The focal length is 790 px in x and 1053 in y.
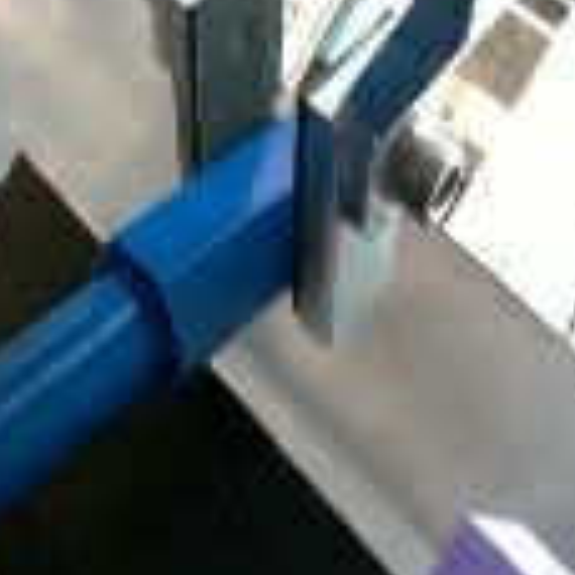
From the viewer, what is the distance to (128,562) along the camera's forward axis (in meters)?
0.142

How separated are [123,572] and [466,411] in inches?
17.30

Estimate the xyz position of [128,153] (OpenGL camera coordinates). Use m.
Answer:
(-0.097, 0.060, -0.483)

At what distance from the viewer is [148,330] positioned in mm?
122

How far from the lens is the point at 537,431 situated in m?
0.539

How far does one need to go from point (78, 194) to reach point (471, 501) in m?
0.300

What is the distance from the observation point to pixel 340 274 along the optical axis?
0.134m

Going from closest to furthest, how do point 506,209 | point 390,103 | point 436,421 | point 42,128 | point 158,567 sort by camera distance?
point 390,103, point 158,567, point 42,128, point 436,421, point 506,209

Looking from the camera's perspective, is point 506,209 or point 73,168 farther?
point 506,209

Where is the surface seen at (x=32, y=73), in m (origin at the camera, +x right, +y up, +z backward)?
(-0.130, 0.082, -0.404)

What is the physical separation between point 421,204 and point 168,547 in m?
0.064

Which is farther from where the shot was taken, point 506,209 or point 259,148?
point 506,209

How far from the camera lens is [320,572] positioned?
12.9cm

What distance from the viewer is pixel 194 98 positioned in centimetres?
14.2

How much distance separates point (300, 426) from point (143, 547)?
0.415 meters

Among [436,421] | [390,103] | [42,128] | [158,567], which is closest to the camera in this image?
[390,103]

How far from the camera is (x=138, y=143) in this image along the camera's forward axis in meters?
0.500

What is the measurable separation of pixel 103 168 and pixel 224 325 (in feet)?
1.115

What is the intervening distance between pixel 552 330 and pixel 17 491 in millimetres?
503

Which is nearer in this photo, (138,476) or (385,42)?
(385,42)

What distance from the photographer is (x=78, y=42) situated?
44.9 centimetres

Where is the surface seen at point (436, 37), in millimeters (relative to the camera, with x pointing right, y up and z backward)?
(21, 26, -116)

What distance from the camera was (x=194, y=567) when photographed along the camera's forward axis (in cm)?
13.7
